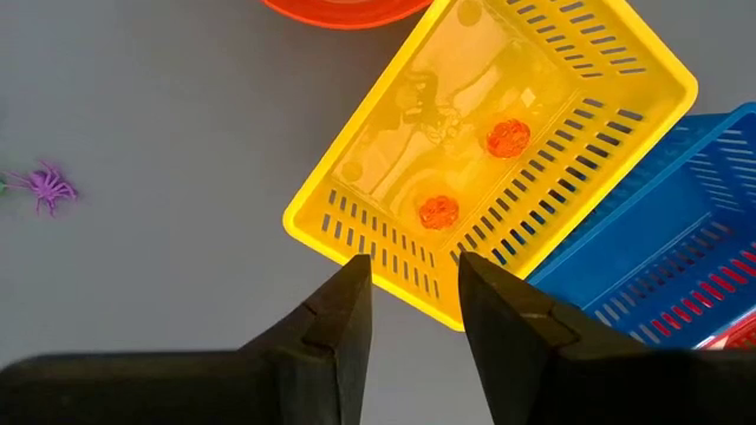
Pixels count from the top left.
If a wipe transition reveals the image starting from the left edge, is the gripper revealed after or before the purple spider seen at [49, 184]?
Answer: After.
Scanning the photo from its left edge to its right, does the centre come after or before the purple spider seen at [49, 184]?
Answer: After.
